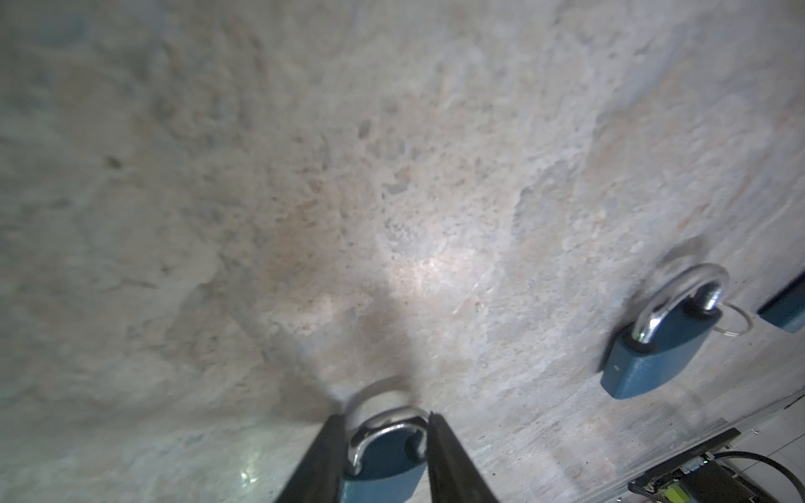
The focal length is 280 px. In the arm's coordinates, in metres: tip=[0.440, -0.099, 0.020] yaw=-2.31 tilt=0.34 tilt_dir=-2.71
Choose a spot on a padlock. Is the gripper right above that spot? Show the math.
Padlock: pixel (655, 346)
Spot straight below the gripper: (384, 426)
Gap right in the picture ≈ 0.120 m
Gap up in the picture ≈ 0.002 m
Picture right, in the arm's axes = (cos(yaw), sin(yaw)) = (cos(-2.31), sin(-2.31)) = (-0.674, -0.739)
Picture up, in the arm's axes = (-sin(yaw), cos(yaw)) = (0.739, -0.674)
Move = gap right · picture right + gap up · picture up = 0.120 · (-0.674, -0.739) + 0.002 · (0.739, -0.674) = (-0.079, -0.090) m
Target = tip + move = (0.440, -0.099) + (-0.079, -0.090) = (0.361, -0.189) m
Length of the move = √((-0.079)² + (-0.090)²) = 0.120 m
Lined up (within 0.02 m)? 0.120 ≥ 0.02, so no
